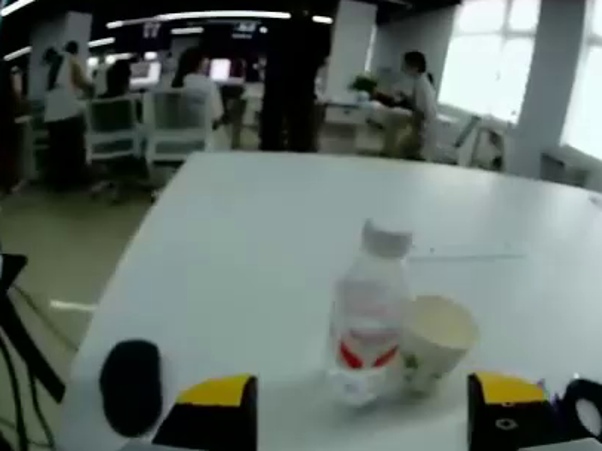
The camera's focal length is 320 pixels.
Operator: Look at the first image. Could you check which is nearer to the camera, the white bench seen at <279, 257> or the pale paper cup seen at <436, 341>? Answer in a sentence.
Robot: Checking the white bench seen at <279, 257> against the pale paper cup seen at <436, 341>, the one with less depth is the pale paper cup.
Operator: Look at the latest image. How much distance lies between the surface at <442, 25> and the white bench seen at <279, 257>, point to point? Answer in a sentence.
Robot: The surface at <442, 25> and the white bench seen at <279, 257> are 5.12 meters apart.
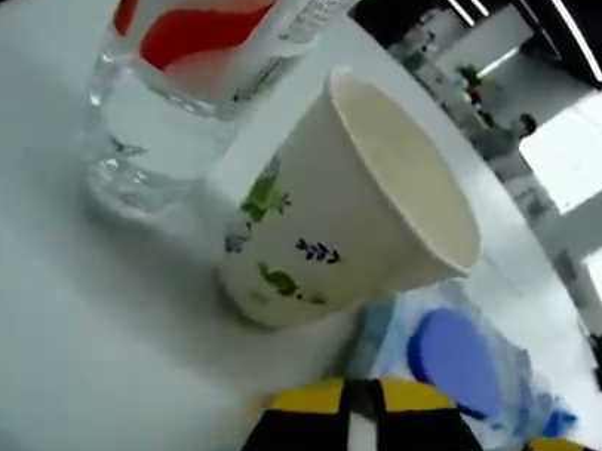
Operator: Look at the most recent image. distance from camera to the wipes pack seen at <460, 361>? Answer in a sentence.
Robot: The wipes pack seen at <460, 361> sits 0.17 meters from the camera.
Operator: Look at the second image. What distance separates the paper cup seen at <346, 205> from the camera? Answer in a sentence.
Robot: From where the picture was taken, the paper cup seen at <346, 205> is about 0.07 meters away.
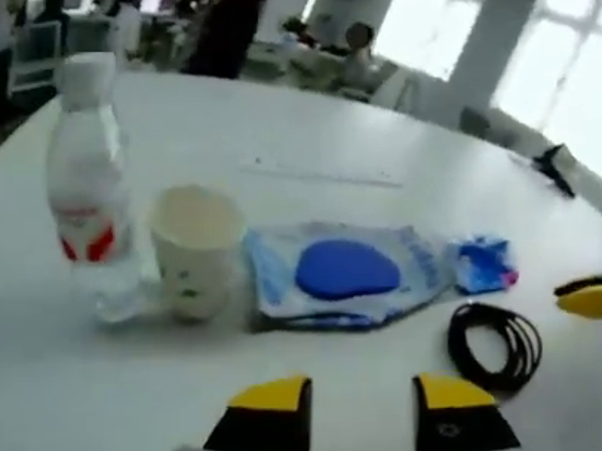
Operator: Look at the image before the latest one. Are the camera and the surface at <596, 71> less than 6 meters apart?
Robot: yes
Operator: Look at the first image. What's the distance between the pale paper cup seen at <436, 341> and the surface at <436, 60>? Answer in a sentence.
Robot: A straight line from the pale paper cup seen at <436, 341> to the surface at <436, 60> would be 5.10 meters long.
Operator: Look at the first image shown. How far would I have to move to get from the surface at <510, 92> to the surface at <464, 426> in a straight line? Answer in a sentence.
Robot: The surface at <510, 92> and the surface at <464, 426> are 3.69 meters apart.
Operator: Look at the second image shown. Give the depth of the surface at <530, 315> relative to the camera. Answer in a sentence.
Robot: The range from the camera to the surface at <530, 315> is 0.37 meters.
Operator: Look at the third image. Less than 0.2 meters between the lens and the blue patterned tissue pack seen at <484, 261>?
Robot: no
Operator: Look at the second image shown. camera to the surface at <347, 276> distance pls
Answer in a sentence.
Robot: The distance from the camera to the surface at <347, 276> comes out to 0.08 meters.
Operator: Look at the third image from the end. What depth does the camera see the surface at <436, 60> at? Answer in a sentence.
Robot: The camera depth at the surface at <436, 60> is 4.11 meters.
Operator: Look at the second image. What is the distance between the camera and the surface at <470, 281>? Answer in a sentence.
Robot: In camera coordinates, the surface at <470, 281> has a depth of 0.28 meters.
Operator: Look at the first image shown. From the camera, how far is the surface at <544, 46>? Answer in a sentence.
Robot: The camera depth at the surface at <544, 46> is 2.07 meters.
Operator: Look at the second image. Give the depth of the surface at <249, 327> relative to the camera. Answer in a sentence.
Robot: The camera sees the surface at <249, 327> at a depth of 0.12 meters.
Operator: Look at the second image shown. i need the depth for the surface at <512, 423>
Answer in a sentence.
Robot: From where the picture was taken, the surface at <512, 423> is about 0.17 meters away.
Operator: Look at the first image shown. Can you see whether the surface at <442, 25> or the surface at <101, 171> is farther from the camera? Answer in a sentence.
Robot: Ranking the surface at <442, 25> and the surface at <101, 171> by depth, the farther comes out as the surface at <442, 25>.
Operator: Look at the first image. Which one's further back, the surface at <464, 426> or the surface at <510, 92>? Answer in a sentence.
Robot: Of the pair the surface at <464, 426> and the surface at <510, 92>, the one farther out is the surface at <510, 92>.
